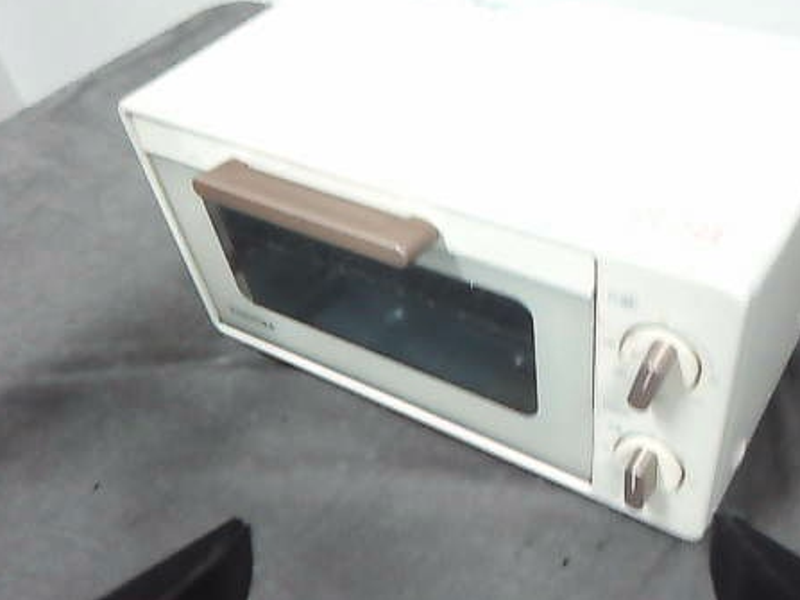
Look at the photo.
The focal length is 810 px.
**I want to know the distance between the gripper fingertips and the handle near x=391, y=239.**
26.7 cm.

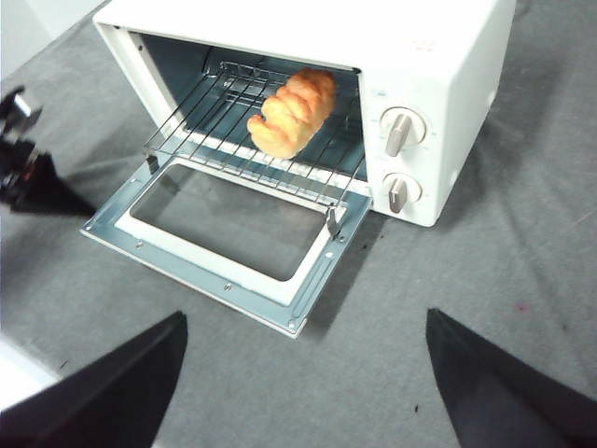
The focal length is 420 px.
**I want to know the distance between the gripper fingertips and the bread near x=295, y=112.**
32.3 cm.

